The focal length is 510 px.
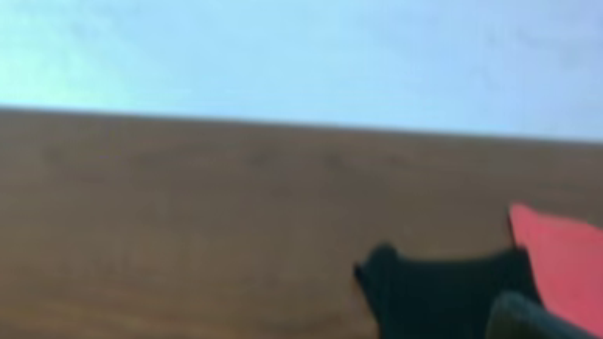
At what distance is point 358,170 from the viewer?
0.602 metres

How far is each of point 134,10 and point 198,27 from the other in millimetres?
78

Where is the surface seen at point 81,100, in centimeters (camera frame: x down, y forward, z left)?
(-9.1, 62.8, 28.8)

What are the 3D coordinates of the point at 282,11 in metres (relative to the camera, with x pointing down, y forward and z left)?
(-0.185, 0.589, 0.024)

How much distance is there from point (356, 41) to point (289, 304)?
0.338 metres

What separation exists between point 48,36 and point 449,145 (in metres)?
0.523

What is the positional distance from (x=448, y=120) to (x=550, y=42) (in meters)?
0.147

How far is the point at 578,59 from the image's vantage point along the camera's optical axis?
66.1 cm

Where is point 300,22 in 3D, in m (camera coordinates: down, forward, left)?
(-0.174, 0.598, 0.002)

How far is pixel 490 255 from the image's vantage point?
0.490 meters

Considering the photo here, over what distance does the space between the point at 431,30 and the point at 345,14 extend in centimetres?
10.6

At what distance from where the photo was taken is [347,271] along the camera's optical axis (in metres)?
0.465

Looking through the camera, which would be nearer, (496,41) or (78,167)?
(78,167)

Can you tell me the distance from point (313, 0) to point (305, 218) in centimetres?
25.5

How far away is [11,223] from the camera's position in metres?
0.458

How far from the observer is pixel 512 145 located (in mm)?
692

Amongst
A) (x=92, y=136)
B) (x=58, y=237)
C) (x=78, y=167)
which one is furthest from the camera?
(x=92, y=136)

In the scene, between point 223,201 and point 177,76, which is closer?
point 223,201

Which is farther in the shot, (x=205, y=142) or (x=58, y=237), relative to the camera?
(x=205, y=142)

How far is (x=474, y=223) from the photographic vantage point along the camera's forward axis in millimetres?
547

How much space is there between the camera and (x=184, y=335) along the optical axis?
386 millimetres

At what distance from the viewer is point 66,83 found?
614mm

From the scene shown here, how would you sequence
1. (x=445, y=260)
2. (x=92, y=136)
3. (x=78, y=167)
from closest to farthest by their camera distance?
(x=445, y=260) < (x=78, y=167) < (x=92, y=136)
